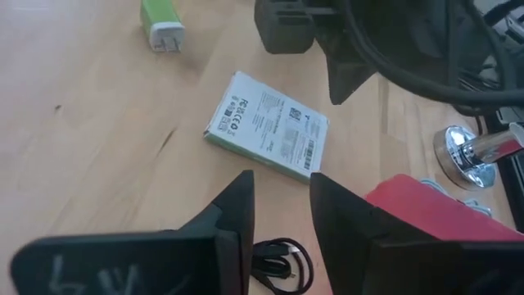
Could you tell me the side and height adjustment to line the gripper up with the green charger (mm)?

104 to the left / 73 up

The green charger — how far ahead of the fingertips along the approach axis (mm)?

180

